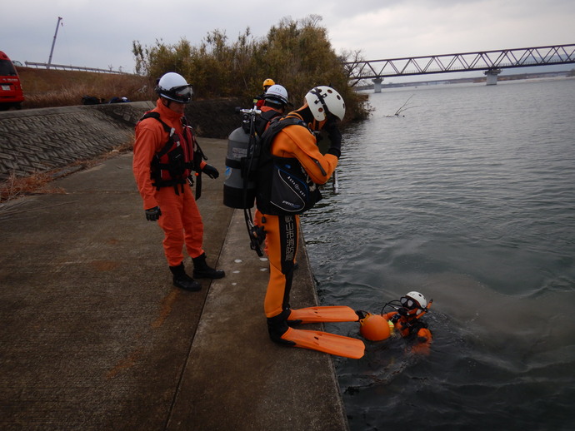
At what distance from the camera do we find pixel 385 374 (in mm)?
3787

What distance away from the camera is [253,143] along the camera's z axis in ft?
10.1

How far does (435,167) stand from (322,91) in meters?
11.2

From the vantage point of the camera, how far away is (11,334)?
316 cm

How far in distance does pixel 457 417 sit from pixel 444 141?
55.7 ft

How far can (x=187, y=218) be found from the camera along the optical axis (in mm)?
4090

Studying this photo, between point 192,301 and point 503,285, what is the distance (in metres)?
4.61

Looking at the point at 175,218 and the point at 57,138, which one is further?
the point at 57,138

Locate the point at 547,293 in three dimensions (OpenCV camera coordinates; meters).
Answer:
(3.76, 1.13, 5.25)

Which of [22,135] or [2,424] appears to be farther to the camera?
[22,135]

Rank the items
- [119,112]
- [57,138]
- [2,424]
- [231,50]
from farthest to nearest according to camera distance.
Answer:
[231,50]
[119,112]
[57,138]
[2,424]

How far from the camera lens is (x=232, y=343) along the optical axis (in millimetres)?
3109

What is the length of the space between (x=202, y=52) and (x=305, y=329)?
21.9 meters

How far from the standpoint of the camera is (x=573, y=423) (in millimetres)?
3199

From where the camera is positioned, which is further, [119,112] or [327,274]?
[119,112]

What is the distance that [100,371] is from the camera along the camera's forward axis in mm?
2779

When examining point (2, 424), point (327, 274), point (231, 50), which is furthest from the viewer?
point (231, 50)

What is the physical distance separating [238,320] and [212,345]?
0.42 meters

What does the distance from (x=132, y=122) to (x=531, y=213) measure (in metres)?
13.4

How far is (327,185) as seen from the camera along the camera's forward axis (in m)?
12.1

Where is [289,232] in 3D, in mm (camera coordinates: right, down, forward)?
(18, 146, 3104)

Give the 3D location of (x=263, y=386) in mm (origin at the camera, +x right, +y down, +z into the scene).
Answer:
(-173, 1247, 2643)

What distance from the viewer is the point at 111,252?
15.7ft
